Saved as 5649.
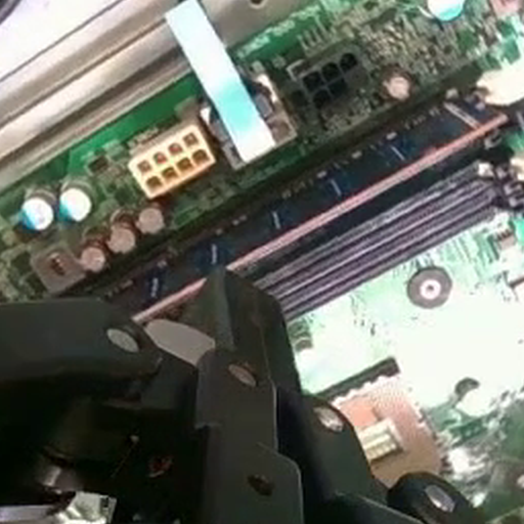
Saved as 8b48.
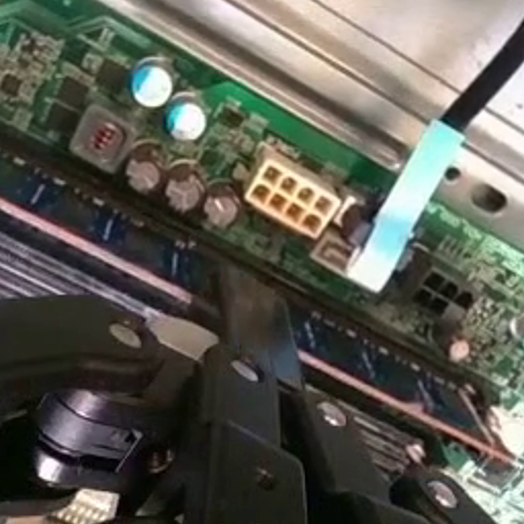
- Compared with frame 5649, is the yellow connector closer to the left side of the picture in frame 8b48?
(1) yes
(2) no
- (2) no
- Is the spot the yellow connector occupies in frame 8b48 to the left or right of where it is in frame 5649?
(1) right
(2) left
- (1) right
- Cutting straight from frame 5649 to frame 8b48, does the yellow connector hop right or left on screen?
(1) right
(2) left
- (1) right
